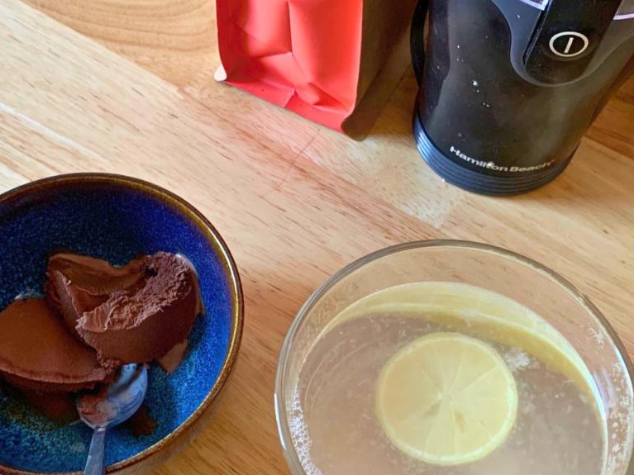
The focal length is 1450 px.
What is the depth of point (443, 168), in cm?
78.1
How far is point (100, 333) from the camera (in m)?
0.681
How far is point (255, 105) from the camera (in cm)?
81.0
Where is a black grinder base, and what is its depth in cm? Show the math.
Position in the image: (480, 177)
Endpoints: (419, 150), (545, 184)
Span in the image = sqrt((545 - 419)^2 + (184 - 150)^2) = 131 px
Actual span ≈ 7.0 cm
Depth = focal length * actual span / span in the image = 1450 * 7.0 / 131 = 77.5 cm
